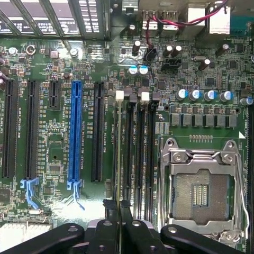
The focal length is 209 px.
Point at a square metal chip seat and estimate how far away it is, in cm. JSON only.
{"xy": [202, 186], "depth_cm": 18.9}
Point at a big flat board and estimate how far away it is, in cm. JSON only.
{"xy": [60, 211], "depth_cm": 19.3}
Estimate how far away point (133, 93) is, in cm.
19.6
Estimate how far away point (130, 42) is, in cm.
19.7
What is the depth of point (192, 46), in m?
0.196
